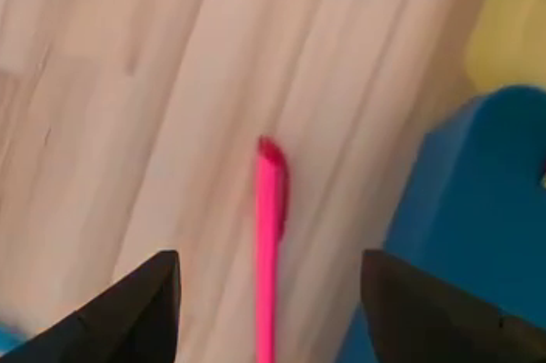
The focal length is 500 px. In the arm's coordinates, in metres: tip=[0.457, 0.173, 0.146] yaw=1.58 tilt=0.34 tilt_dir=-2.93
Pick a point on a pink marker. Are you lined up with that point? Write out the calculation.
Pink marker: at (267, 262)
Going straight down, the gripper lands at: (270, 222)
Gap right in the image ≈ -0.002 m
Gap up in the image ≈ -0.021 m
Image right, in the arm's axes = (cos(yaw), sin(yaw)) = (cos(1.58), sin(1.58)) = (-0.009, 1.000)
Image up, in the arm's axes = (-sin(yaw), cos(yaw)) = (-1.000, -0.009)
Move = gap right × image right + gap up × image up = -0.002 × (-0.009, 1.000) + (-0.021) × (-1.000, -0.009) = (0.021, -0.002) m
Goal = tip + move = (0.457, 0.173) + (0.021, -0.002) = (0.478, 0.171) m
Distance to move = √(0.021² + (-0.002)²) = 0.021 m
Lined up (within 0.02 m)? 0.021 ≥ 0.02, so no
